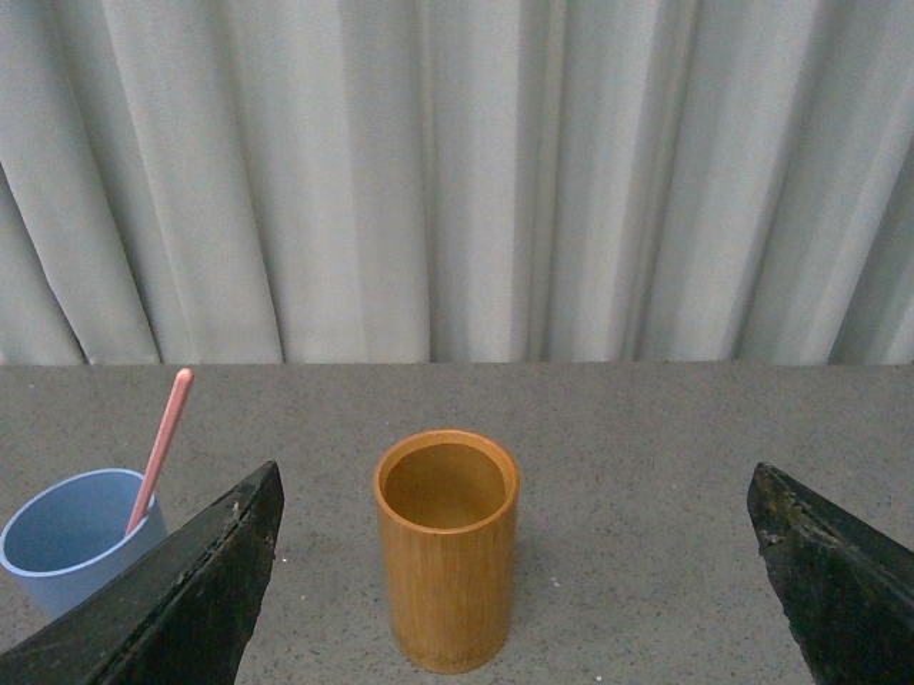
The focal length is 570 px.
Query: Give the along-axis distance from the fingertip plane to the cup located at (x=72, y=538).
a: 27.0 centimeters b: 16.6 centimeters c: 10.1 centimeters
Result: b
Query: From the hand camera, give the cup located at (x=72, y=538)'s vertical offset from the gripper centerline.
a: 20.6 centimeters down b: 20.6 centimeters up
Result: a
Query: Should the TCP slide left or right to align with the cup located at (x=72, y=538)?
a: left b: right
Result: a
